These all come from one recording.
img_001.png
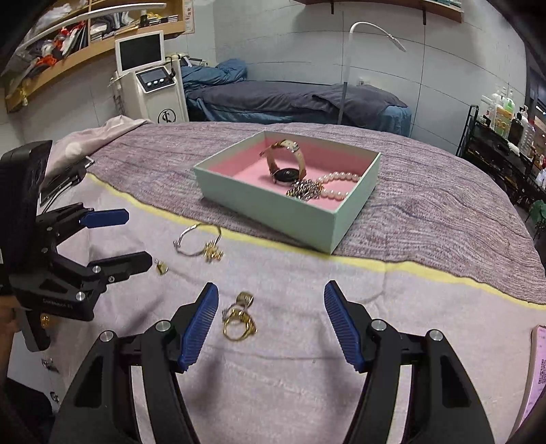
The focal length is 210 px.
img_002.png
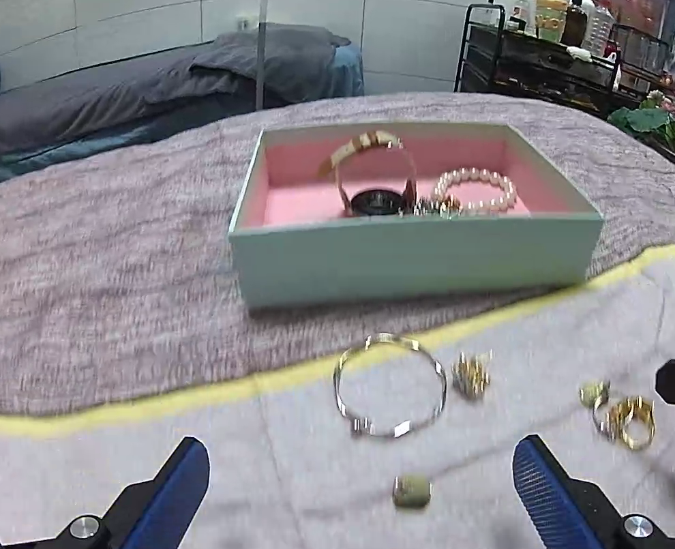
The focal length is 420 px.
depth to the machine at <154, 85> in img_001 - 85.5 cm
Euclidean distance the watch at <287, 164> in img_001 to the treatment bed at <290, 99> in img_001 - 72.6 cm
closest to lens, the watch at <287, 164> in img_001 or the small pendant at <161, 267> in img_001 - the small pendant
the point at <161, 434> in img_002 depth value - 15.8 cm
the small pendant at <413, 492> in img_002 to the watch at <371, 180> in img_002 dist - 24.7 cm
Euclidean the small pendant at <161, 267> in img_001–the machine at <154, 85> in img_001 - 124.1 cm
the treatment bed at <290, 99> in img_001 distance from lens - 84.1 cm
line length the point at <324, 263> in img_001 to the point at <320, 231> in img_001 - 2.9 cm
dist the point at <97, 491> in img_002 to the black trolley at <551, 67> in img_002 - 115.6 cm
